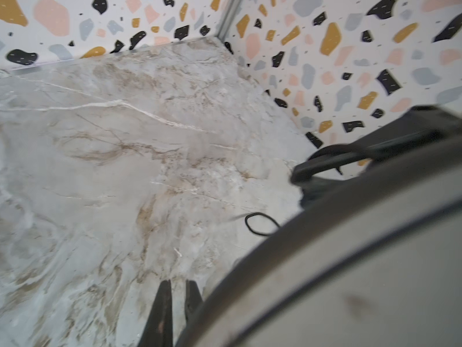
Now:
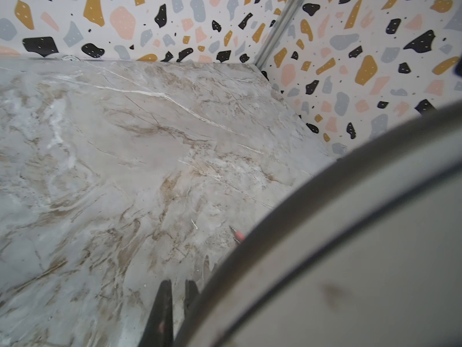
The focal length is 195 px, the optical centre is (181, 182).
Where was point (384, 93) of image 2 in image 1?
[348, 64]
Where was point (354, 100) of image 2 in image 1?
[320, 72]
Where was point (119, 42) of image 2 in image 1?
[54, 41]
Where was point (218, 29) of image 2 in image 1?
[171, 4]
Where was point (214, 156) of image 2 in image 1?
[187, 166]
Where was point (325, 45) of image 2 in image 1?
[288, 11]
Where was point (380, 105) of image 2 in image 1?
[344, 76]
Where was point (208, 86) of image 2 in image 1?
[169, 78]
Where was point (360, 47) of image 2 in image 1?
[323, 13]
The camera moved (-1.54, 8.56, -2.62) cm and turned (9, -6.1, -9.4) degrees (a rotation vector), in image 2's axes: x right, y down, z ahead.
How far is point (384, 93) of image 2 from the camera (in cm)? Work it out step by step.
In image 1: (348, 64)
Lens distortion: small, but non-square pixels can throw off triangulation
Estimated depth ≈ 48.8 cm
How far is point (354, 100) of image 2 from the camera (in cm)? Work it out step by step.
In image 1: (320, 72)
Lens distortion: small, but non-square pixels can throw off triangulation
Estimated depth ≈ 53.6 cm
